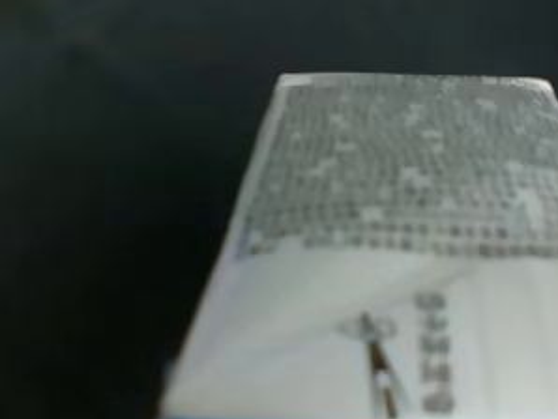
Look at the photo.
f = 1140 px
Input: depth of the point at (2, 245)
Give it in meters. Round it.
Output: I'd estimate 0.34 meters.
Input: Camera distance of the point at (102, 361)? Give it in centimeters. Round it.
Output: That's 36 centimeters.
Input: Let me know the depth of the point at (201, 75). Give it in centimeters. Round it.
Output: Estimated at 41 centimeters.
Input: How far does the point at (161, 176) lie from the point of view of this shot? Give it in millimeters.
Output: That's 387 millimeters.
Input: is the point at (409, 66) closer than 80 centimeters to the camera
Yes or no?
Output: yes
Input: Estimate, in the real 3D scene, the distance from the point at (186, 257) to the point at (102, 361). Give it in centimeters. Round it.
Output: It's about 5 centimeters.
